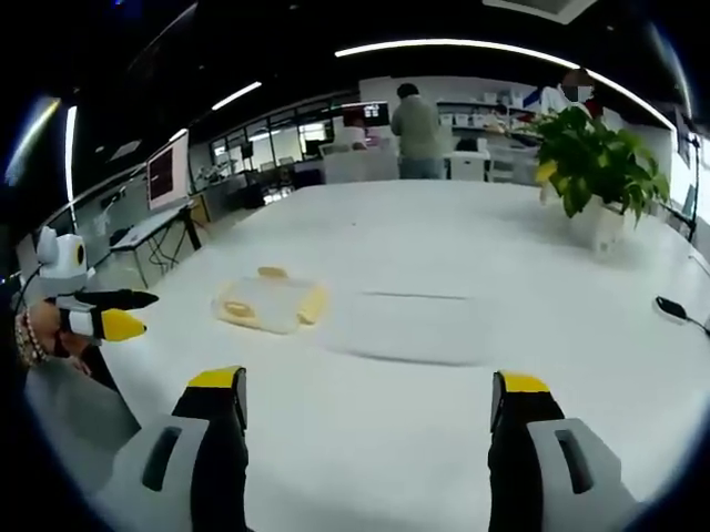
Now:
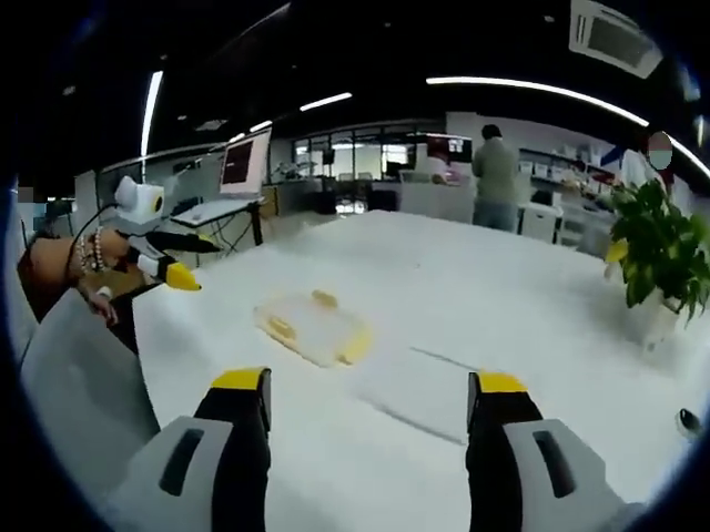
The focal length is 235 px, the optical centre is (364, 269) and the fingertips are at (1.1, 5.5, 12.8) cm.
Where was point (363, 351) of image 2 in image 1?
[322, 309]
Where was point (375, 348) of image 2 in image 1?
[332, 303]
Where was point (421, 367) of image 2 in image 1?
[381, 307]
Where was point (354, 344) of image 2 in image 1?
[312, 305]
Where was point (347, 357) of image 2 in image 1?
[308, 318]
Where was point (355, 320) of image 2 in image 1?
[308, 284]
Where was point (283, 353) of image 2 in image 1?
[247, 333]
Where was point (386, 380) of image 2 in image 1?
[351, 327]
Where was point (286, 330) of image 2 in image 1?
[244, 311]
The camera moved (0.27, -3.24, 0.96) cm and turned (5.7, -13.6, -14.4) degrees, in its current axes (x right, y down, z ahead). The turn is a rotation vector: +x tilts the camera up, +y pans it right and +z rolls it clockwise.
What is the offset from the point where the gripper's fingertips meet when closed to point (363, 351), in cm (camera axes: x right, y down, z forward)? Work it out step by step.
Same point in image 1: (322, 309)
Lens distortion: too large to triangulate
Depth ≈ 30.3 cm
Right of the camera ≈ -0.1 cm
Down from the camera ≈ 11.1 cm
From the fingertips = (right, down, depth) − fingertips = (-0.1, 11.1, 30.3) − (1.1, 5.5, 12.8) = (-1.2, 5.6, 17.5) cm
Would closing now pinch that exact spot? no
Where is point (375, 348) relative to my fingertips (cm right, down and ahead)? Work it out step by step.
Same point in image 1: (332, 303)
Lens distortion: too large to triangulate
Depth ≈ 30.8 cm
Right of the camera ≈ 1.5 cm
Down from the camera ≈ 10.8 cm
From the fingertips = (right, down, depth) − fingertips = (1.5, 10.8, 30.8) − (1.1, 5.5, 12.8) = (0.4, 5.3, 18.0) cm
Would closing now pinch that exact spot? no
